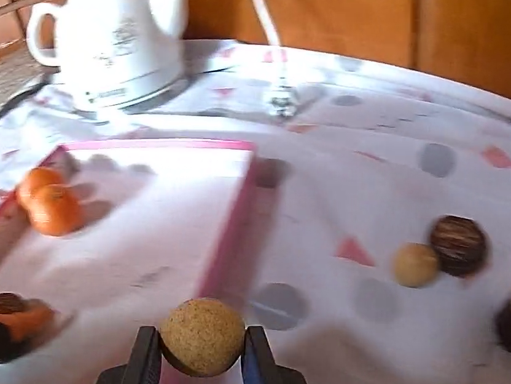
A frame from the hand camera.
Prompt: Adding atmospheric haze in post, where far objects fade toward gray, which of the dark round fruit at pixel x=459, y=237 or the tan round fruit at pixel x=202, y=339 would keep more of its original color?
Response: the tan round fruit

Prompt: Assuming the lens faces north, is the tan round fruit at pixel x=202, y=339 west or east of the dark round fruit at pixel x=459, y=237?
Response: west

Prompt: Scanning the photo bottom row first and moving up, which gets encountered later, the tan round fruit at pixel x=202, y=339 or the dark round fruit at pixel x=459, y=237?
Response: the dark round fruit

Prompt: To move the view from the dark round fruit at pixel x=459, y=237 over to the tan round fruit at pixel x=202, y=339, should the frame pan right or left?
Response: left

